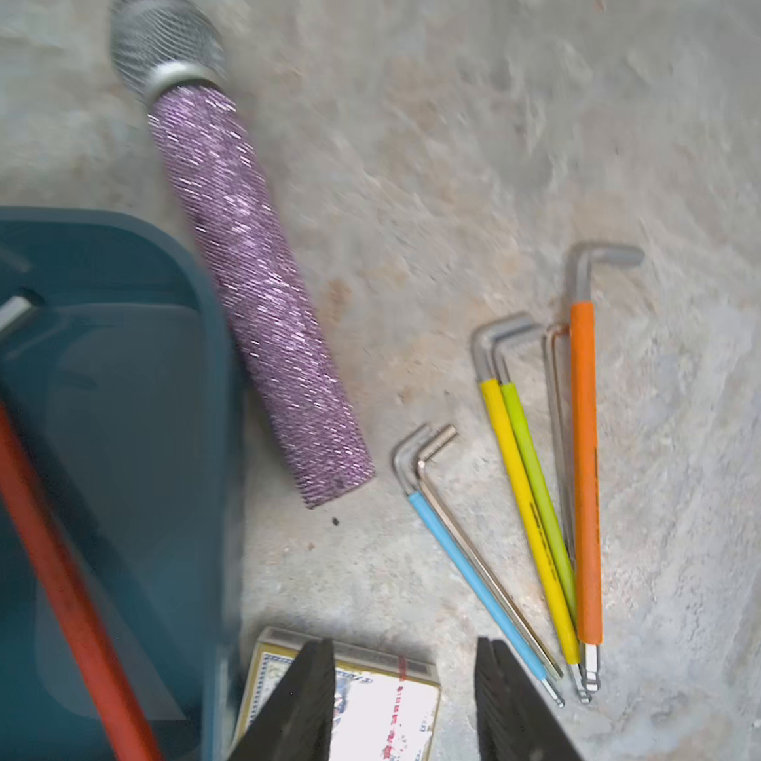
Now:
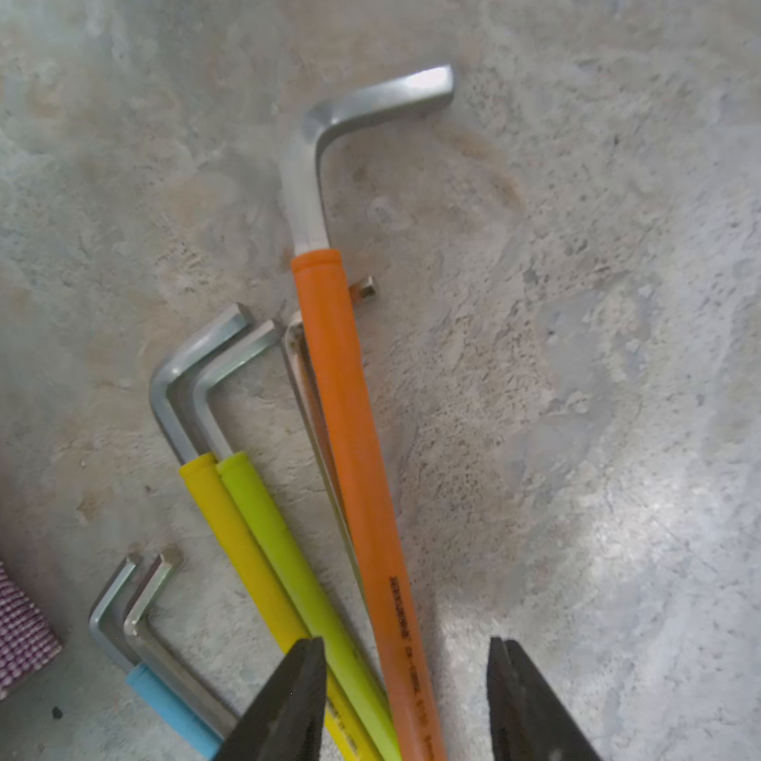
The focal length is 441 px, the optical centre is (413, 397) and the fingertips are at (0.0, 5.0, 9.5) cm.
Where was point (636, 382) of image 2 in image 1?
[689, 394]
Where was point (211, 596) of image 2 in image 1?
[466, 459]
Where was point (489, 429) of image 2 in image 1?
[628, 400]
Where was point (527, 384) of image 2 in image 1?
[647, 384]
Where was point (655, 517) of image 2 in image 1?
[691, 454]
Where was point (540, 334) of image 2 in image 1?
[655, 365]
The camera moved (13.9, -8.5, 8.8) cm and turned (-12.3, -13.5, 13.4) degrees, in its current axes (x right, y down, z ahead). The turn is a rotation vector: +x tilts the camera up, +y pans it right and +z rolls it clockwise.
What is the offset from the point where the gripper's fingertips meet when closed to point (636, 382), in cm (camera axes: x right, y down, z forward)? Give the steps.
In image 1: (689, 394)
Lens distortion: small
With the camera's turn undone = (689, 394) rotated by (12.3, 13.5, -13.4) degrees = (857, 190)
Disparity in x = 857 − 636 = 221 px
Pixels from centre = 857 − 413 = 444 px
Depth = (focal length × move right − pixels from centre × move ahead) ÷ disparity = (441 × 13.9 − 444 × 8.8) ÷ 221 = (6129.9 − 3907.2) ÷ 221 = 2222.7 ÷ 221 = 10.1 cm
Right of the camera = (x − centre x) × depth ÷ focal length = (636 − 413) × 10.1 ÷ 441 = 5.1 cm
Down from the camera = (y − centre y) × depth ÷ focal length = (382 − 397) × 10.1 ÷ 441 = -0.3 cm
Offset = (right, down, depth) − fingertips = (5.1, -0.3, 10.1) − (0.0, 5.0, 9.5) = (5.1, -5.3, 0.6) cm
Would closing now pinch that exact spot? no
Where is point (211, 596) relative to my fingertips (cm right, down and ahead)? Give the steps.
In image 1: (466, 459)
Lens distortion: small
With the camera's turn undone = (466, 459) rotated by (12.3, 13.5, -13.4) degrees = (578, 338)
Disparity in x = 578 − 211 = 367 px
Pixels from centre = 578 − 413 = 165 px
Depth = (focal length × move right − pixels from centre × move ahead) ÷ disparity = (441 × 13.9 − 165 × 8.8) ÷ 367 = (6129.9 − 1452) ÷ 367 = 4677.9 ÷ 367 = 12.7 cm
Right of the camera ≈ -5.9 cm
Down from the camera ≈ 5.4 cm
Offset = (right, down, depth) − fingertips = (-5.9, 5.4, 12.7) − (0.0, 5.0, 9.5) = (-5.9, 0.4, 3.2) cm
Would closing now pinch that exact spot? no
